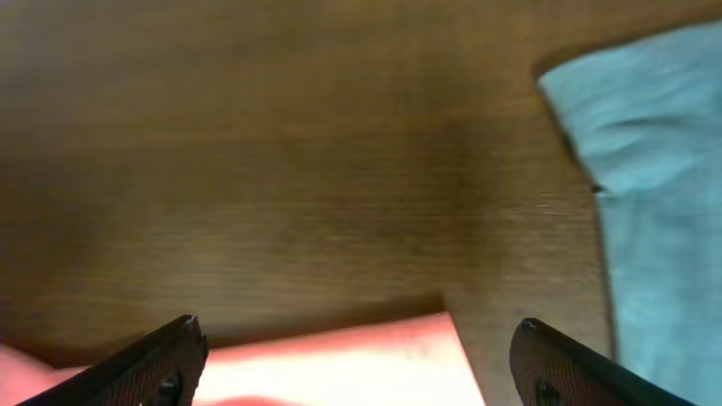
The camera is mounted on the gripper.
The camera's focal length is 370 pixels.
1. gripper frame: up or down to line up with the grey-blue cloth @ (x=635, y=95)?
Up.
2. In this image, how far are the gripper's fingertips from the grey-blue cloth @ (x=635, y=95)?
4.6 inches.
